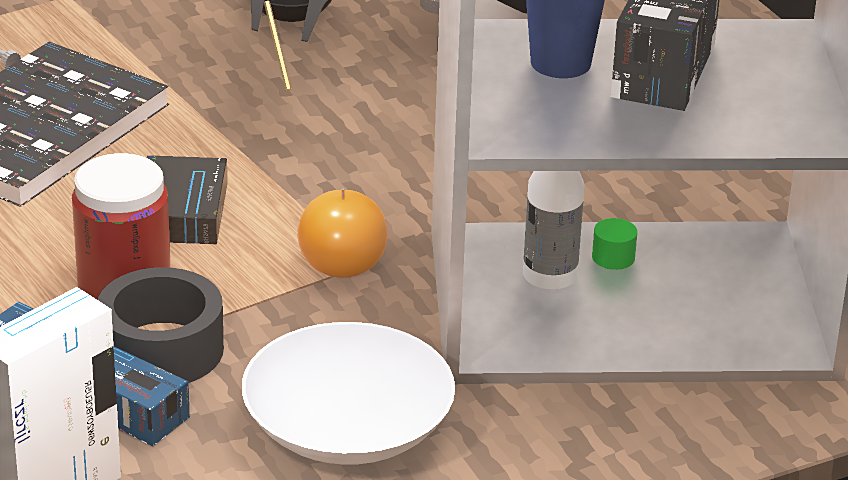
what depth is the book at (x=64, y=116) at
228 cm
Need depth of the jar at (x=119, y=219) from the camera.
201 cm
What distance separates the spot at (x=163, y=257) from the camera?
206 cm
Work out how far the spot at (x=533, y=60) is from the camera's viewpoint.
198 cm
What distance is there between the bowl at (x=348, y=391) and the jar at (x=119, y=219)?
24 cm
What's the range from the camera to the bowl at (x=348, y=391)?
198 cm
How much distance separates the camera from the spot at (x=136, y=105)?
230 cm
Measure the book at (x=64, y=116) to the spot at (x=163, y=257), straight line.
29 cm
